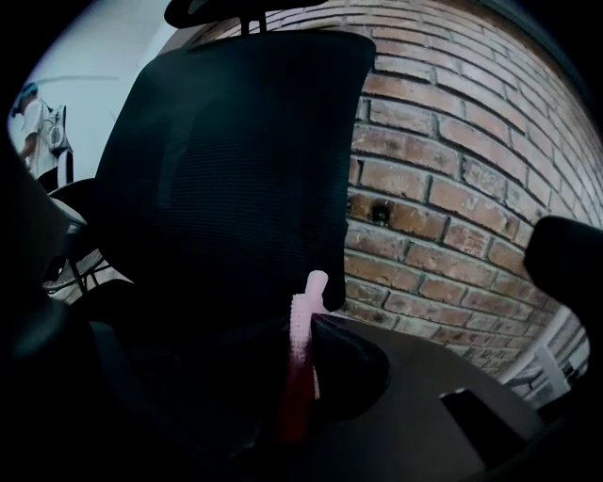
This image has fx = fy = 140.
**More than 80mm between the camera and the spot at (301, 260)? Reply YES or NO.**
YES

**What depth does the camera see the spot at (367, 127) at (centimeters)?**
19.9

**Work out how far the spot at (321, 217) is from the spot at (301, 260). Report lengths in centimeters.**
4.6

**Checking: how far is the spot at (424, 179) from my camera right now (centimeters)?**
18.8

